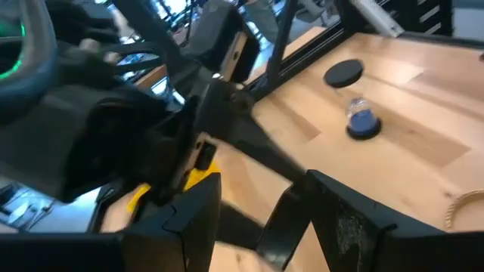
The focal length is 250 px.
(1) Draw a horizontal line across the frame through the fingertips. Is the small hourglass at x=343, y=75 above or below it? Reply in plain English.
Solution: In the frame, the small hourglass at x=343, y=75 is above the fingertips.
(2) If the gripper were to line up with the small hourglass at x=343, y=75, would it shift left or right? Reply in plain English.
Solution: For the small hourglass, it's right.
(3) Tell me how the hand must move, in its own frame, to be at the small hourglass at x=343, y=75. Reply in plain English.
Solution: Move 0.106 meters right, 0.027 meters up and 0.197 meters forward.
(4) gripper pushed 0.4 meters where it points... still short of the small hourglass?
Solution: No
